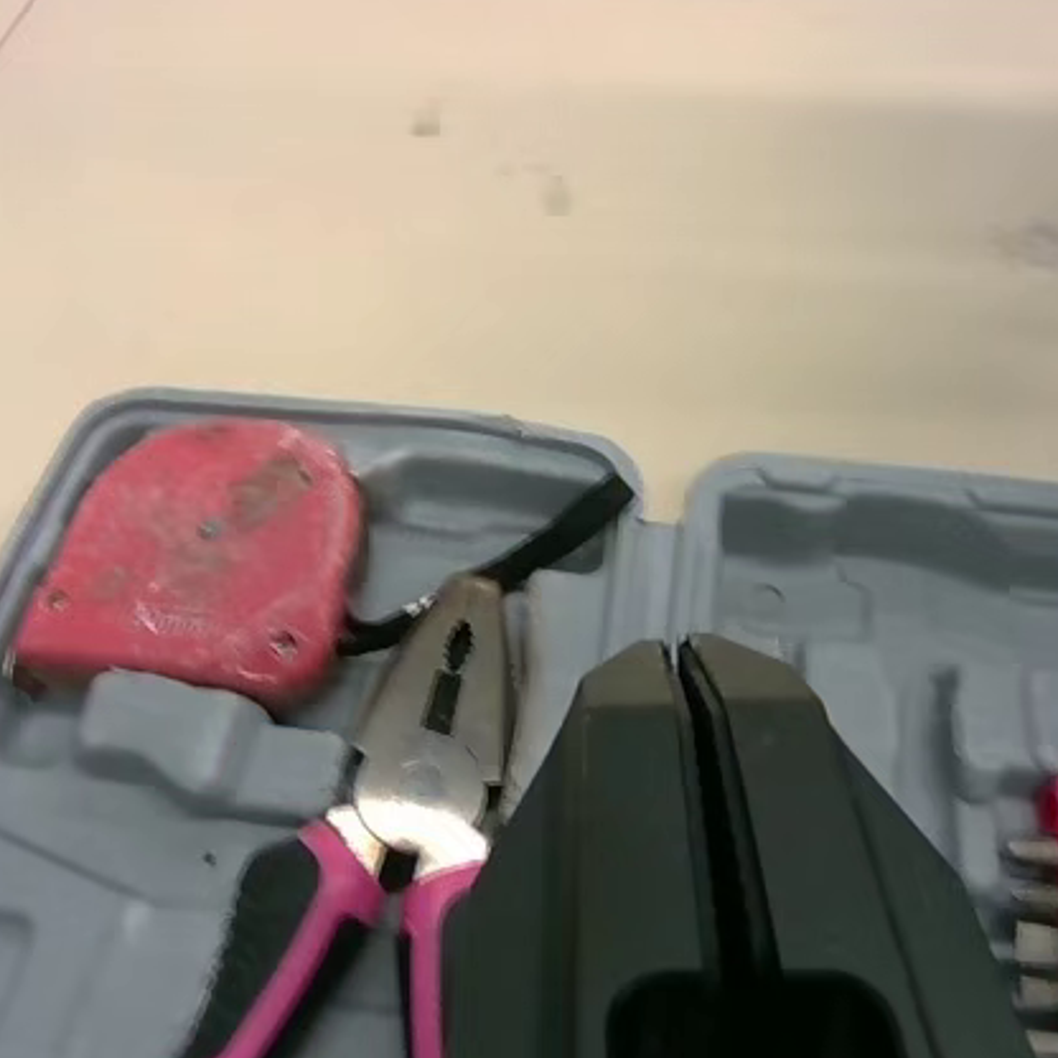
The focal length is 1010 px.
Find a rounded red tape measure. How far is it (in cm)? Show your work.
Pixel: (197, 550)
Opposite edges: (66, 535), (353, 572)
Span in pixels = sqrt((353 - 66)**2 + (572 - 535)**2) = 289 px
Real span ~ 5.6 cm
Depth = focal length * real span / span in pixels = 1010 * 5.6 / 289 = 19.6 cm
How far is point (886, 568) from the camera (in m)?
0.202
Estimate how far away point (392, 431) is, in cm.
21.0
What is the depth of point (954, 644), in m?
0.195
